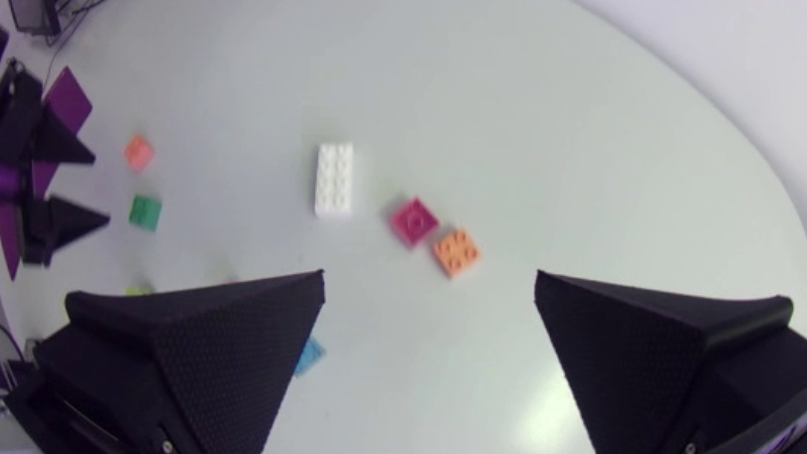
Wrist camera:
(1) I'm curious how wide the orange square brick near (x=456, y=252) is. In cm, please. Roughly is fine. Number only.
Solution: 3
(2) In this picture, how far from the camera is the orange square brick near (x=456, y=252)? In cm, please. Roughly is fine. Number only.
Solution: 28
